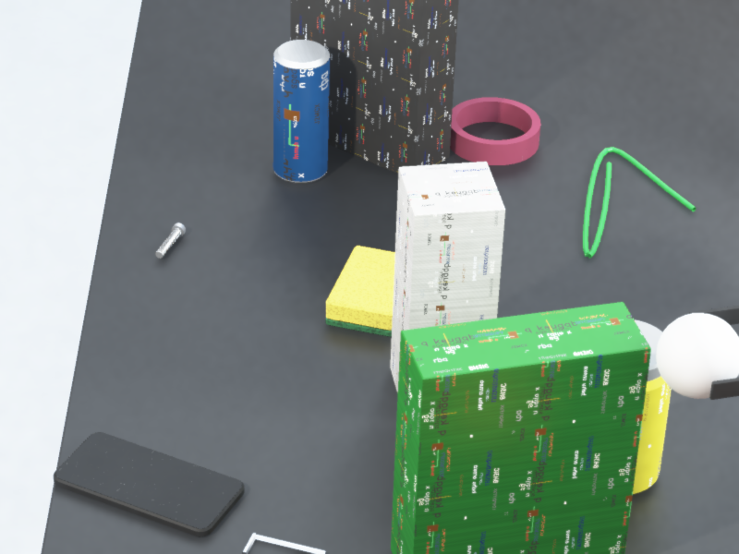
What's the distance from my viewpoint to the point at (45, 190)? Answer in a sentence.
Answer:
Its depth is about 3.47 m.
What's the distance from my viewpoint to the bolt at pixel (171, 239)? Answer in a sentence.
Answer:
Its depth is about 1.99 m.
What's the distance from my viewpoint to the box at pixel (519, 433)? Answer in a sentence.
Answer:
Its depth is about 1.55 m.
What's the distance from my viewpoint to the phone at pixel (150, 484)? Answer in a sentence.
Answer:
Its depth is about 1.70 m.
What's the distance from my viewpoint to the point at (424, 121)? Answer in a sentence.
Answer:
Its depth is about 2.07 m.
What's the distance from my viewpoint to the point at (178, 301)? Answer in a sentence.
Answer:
Its depth is about 1.92 m.
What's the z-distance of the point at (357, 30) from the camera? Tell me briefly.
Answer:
Somewhere near 2.06 m.
